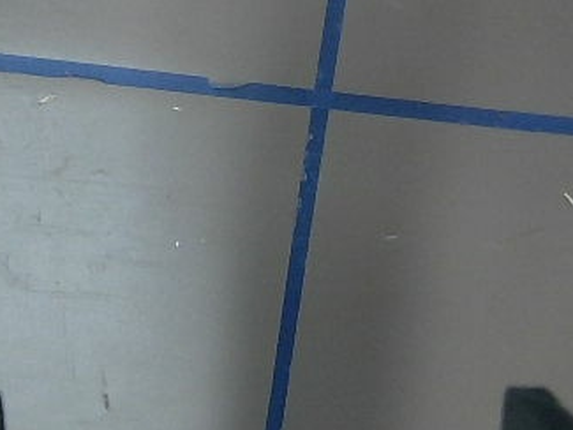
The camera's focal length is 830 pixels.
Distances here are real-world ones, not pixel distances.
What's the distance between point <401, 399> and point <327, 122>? 6.9 in
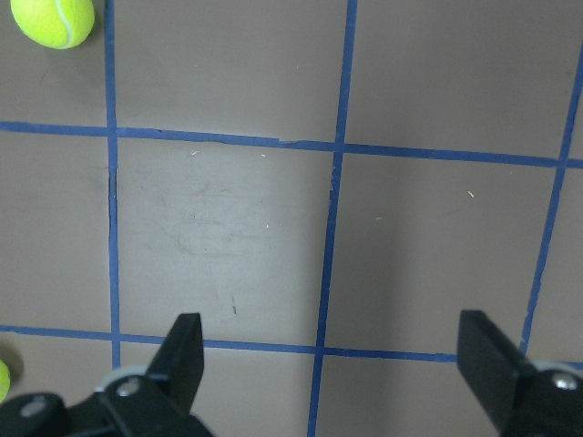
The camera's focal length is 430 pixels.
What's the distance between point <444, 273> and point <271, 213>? 8.2 in
